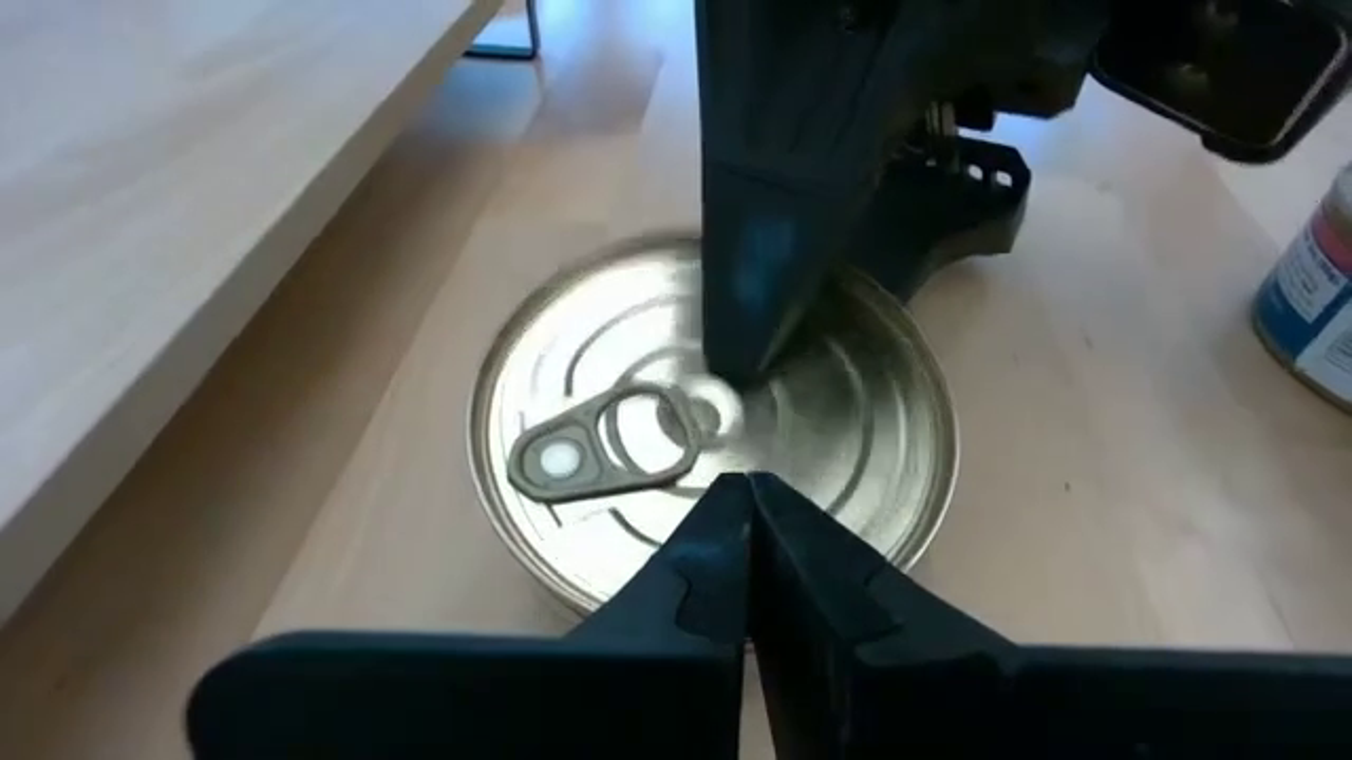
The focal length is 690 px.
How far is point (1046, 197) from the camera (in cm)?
23.5
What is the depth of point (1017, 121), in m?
0.271
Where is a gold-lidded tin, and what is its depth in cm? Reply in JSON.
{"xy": [848, 425], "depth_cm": 12.3}
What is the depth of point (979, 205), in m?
0.188
